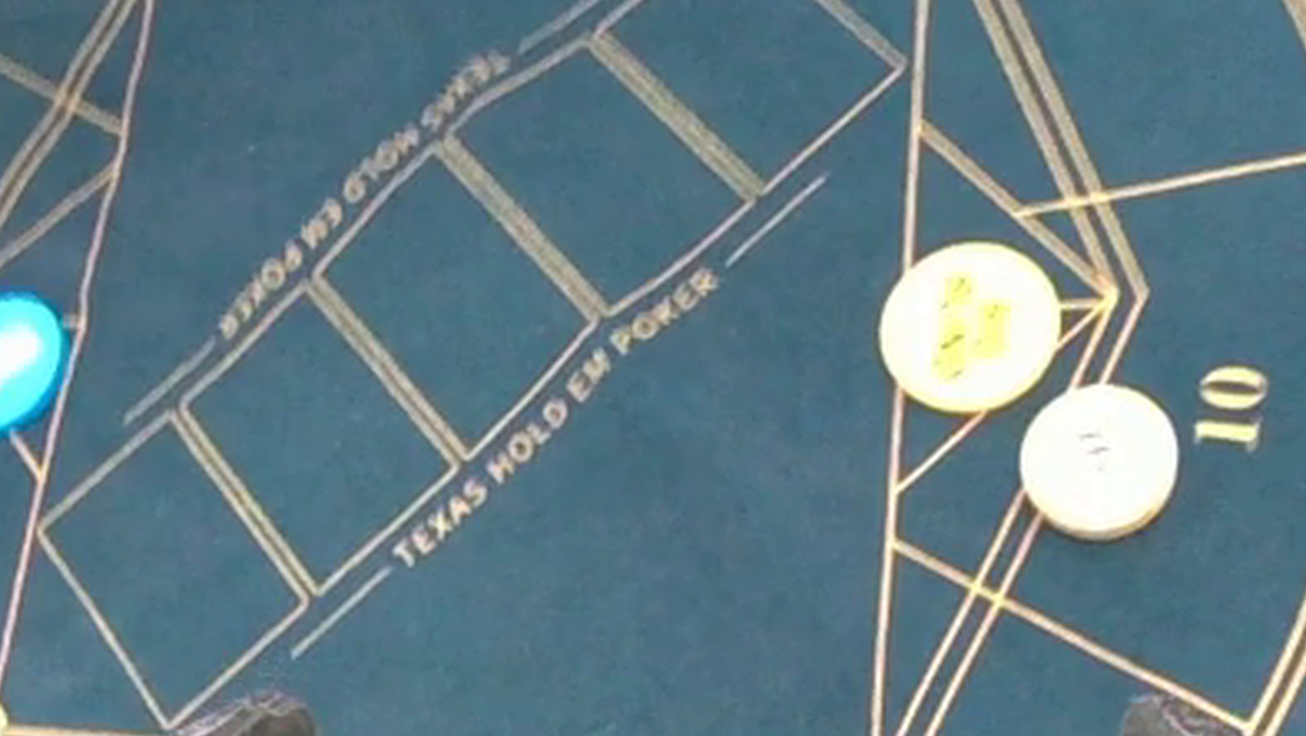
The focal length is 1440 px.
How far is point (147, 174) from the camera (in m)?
0.502
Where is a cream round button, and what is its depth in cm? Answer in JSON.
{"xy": [969, 326], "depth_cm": 41.6}
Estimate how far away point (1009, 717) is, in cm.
38.6
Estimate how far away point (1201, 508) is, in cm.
39.1
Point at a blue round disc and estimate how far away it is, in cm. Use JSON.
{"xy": [1, 353], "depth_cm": 48.9}
